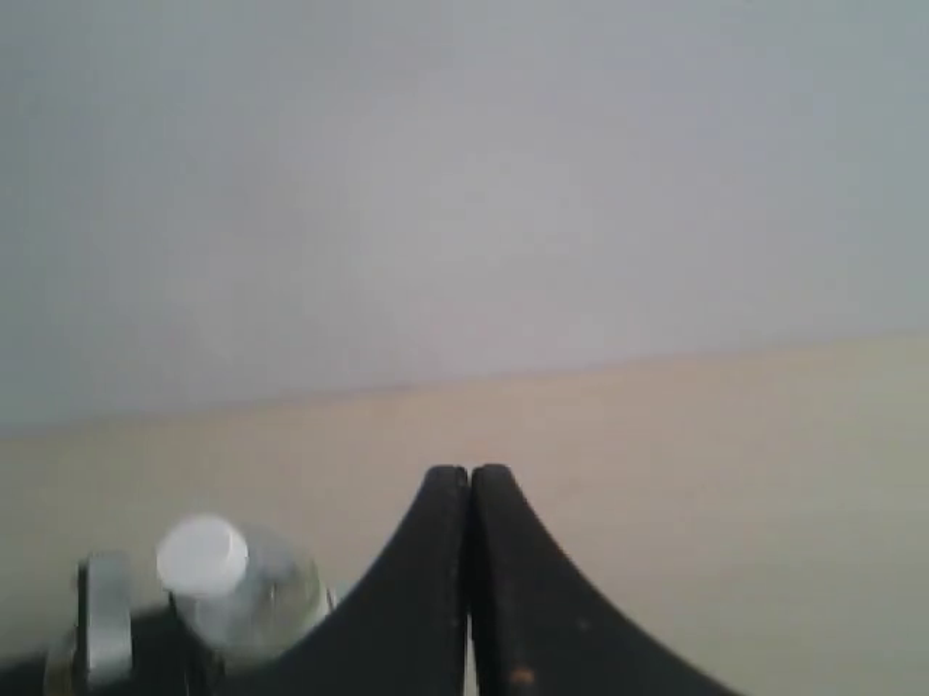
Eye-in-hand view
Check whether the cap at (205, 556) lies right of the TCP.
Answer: no
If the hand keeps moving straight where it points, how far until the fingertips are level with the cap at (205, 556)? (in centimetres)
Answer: 18.3
